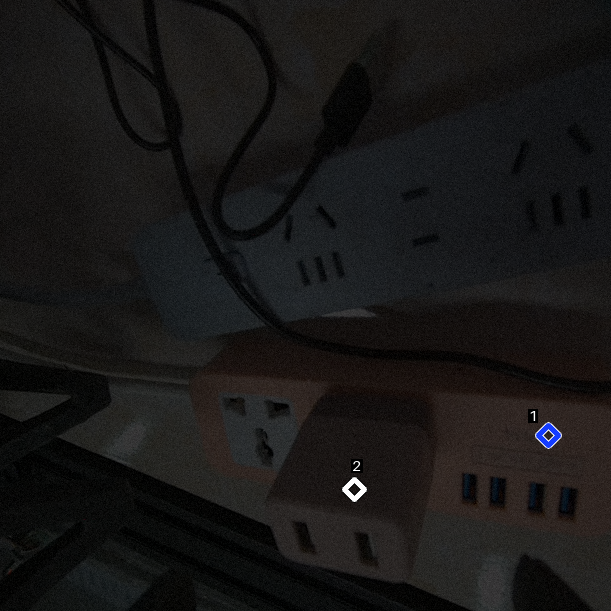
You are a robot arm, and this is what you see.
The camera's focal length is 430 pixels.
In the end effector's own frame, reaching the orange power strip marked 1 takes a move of 6.1 centimetres right, 0.4 centimetres up and 4.8 centimetres forward.
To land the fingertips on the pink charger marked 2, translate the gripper 0.0 centimetres left, 0.6 centimetres up and 2.3 centimetres forward.
